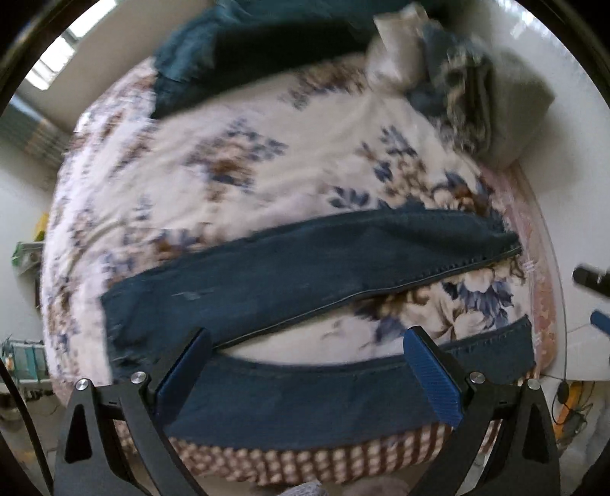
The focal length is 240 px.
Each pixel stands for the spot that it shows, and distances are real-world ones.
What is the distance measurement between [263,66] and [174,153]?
34.1 centimetres

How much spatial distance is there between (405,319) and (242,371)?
28.0cm

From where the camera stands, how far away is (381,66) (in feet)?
1.30

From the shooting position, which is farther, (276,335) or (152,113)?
(152,113)

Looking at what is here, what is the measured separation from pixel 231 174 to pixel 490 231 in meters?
0.53

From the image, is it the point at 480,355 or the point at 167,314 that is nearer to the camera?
the point at 480,355

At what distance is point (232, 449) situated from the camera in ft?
0.98

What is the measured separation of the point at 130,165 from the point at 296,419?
78.1 centimetres

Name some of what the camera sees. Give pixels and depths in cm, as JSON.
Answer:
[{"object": "pants", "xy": [305, 267], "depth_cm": 37.0}]

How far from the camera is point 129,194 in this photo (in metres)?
0.50

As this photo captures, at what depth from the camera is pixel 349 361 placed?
13.50 inches

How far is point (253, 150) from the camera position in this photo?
45.7cm

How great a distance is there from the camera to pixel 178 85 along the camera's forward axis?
0.50 metres

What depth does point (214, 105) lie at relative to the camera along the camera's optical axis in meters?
0.51

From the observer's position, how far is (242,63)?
460mm

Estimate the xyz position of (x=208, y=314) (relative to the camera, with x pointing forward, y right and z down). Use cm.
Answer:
(36.4, -16.7, 9.6)

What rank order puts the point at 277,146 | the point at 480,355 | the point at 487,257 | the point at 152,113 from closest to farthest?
1. the point at 480,355
2. the point at 487,257
3. the point at 277,146
4. the point at 152,113

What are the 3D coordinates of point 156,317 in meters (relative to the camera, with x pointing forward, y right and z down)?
(0.377, -0.294, 0.117)
